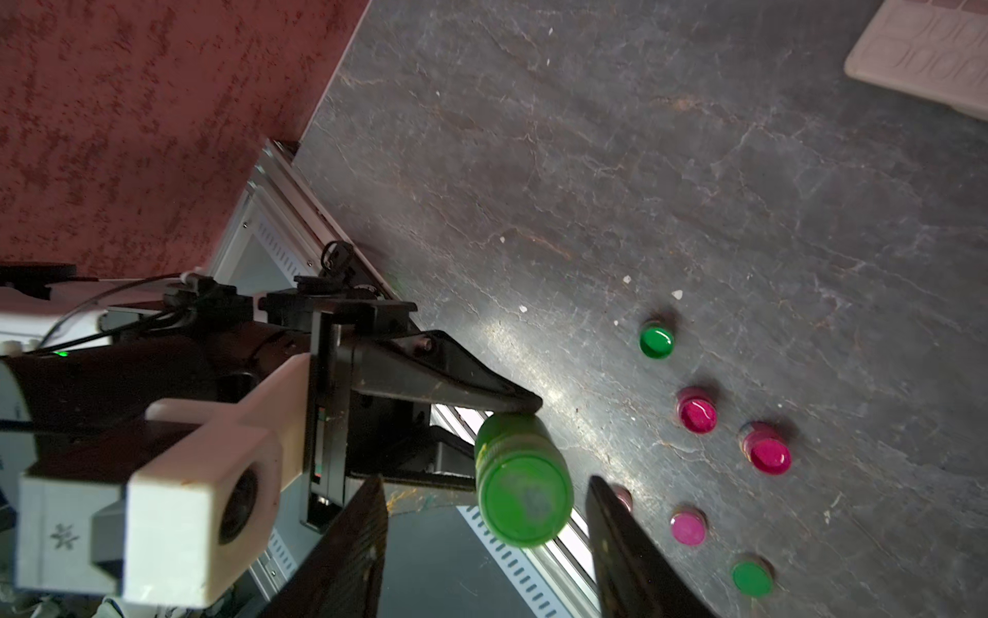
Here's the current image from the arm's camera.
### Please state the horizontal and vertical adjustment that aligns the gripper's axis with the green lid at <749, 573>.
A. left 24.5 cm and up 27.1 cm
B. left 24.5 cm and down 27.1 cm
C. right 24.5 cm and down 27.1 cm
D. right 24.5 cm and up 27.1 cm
C

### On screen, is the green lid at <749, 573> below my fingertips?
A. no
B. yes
B

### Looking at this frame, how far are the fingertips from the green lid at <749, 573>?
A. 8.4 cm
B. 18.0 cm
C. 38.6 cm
C

